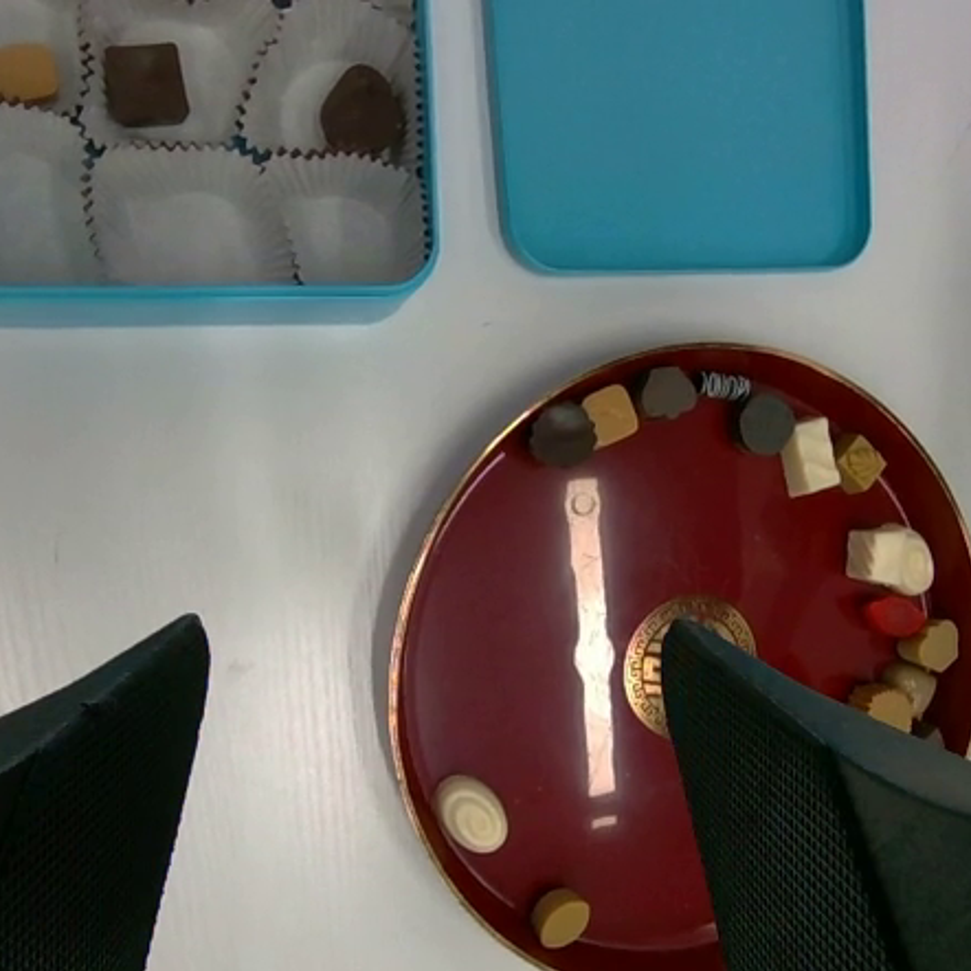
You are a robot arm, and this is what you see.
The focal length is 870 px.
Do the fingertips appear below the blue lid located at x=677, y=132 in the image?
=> Yes.
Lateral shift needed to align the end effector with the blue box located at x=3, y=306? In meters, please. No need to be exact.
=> My estimate is 0.15 meters left.
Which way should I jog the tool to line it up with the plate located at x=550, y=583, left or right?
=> Right!
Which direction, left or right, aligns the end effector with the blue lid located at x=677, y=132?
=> Right.
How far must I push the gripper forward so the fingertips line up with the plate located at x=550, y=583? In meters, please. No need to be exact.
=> 0.15 meters from the fingertips.
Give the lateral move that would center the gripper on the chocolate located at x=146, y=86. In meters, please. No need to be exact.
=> Something like 0.11 meters left.
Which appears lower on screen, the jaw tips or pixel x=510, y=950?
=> In the picture, pixel x=510, y=950 appears lower than the jaw tips.
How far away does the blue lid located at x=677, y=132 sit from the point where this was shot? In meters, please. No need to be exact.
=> That's 0.40 meters.
